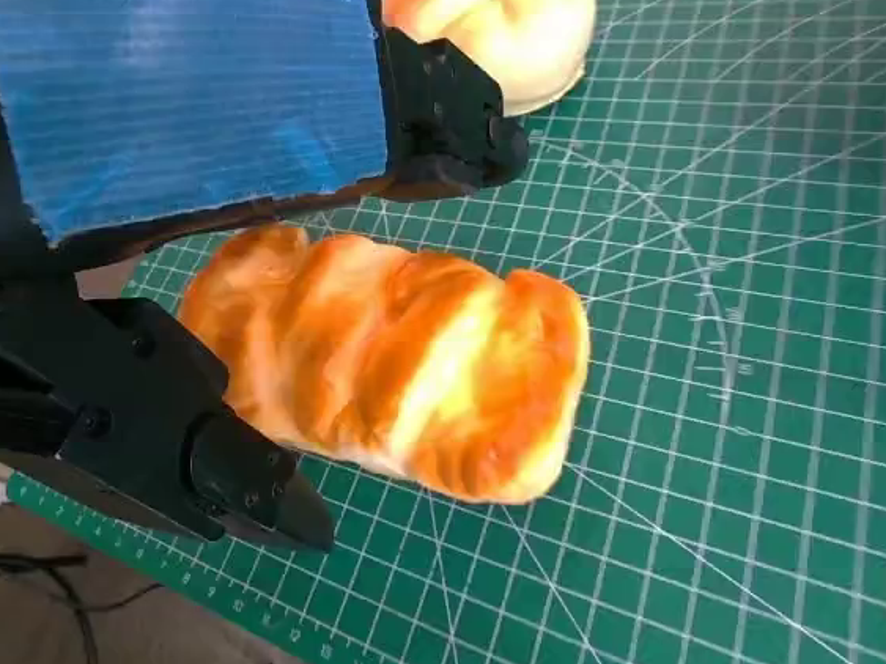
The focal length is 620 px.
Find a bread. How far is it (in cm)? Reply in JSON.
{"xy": [428, 370], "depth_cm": 13.8}
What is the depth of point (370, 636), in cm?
15.2
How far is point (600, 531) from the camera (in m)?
0.15
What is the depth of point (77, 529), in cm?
19.6
